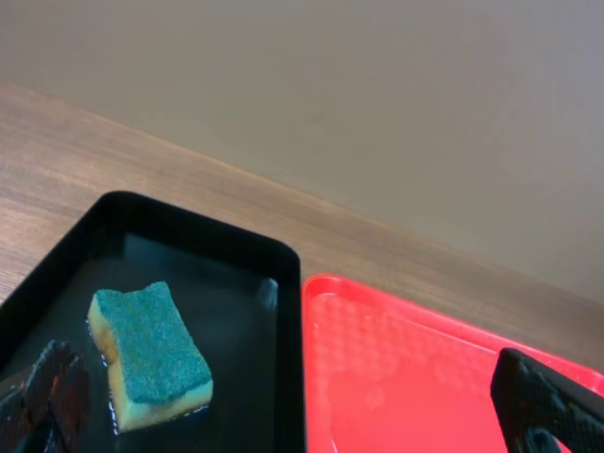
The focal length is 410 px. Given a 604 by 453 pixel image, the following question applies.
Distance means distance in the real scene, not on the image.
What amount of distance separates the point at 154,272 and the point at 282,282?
120mm

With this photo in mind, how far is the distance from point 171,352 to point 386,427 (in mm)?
174

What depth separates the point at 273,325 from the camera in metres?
0.354

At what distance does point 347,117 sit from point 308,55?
9.8 centimetres

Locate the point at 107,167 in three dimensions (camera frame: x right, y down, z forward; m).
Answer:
(-0.225, -0.068, 0.463)

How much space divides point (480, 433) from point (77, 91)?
2.045ft

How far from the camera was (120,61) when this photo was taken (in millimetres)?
534

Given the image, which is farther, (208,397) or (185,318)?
(185,318)

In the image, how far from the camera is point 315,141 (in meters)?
0.588

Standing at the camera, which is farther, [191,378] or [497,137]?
[497,137]

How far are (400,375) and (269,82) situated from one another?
395mm

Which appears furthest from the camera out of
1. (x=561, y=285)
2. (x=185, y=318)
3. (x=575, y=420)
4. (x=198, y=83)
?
(x=561, y=285)

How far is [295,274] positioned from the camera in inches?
15.03

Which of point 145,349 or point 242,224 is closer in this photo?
point 145,349

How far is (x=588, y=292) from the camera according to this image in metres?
0.726

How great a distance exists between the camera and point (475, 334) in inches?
17.86

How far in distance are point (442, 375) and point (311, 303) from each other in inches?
5.52

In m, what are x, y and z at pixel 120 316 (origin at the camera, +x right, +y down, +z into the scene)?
(-0.118, 0.059, 0.261)

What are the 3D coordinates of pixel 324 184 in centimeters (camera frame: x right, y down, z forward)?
(3.3, -6.4, 62.2)

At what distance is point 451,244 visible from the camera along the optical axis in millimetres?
677

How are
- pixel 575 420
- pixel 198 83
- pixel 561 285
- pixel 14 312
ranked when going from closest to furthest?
pixel 575 420
pixel 14 312
pixel 198 83
pixel 561 285

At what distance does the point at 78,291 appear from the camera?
0.300 meters

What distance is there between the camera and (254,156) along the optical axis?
1.970 ft
